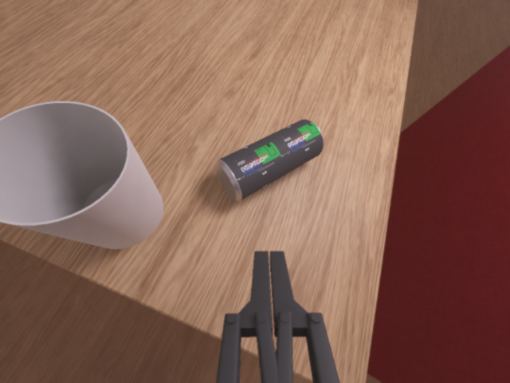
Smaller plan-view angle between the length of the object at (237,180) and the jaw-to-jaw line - 34°
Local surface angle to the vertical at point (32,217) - 1°
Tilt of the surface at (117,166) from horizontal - 88°
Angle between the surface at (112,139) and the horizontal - 89°
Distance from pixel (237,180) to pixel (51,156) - 15.8 centimetres
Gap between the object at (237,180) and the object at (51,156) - 6.7 centimetres
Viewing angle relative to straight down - 24°
